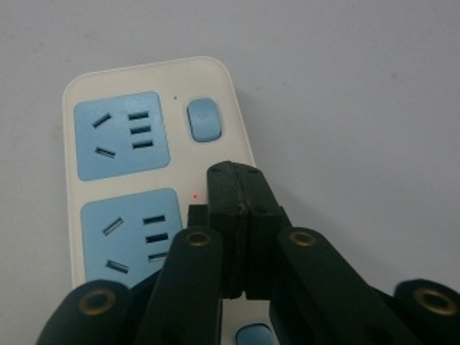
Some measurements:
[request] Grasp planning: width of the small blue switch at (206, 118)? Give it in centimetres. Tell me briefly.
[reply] 1.1 centimeters
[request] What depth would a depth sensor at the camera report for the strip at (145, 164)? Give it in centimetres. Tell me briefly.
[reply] About 11.7 centimeters from the camera.
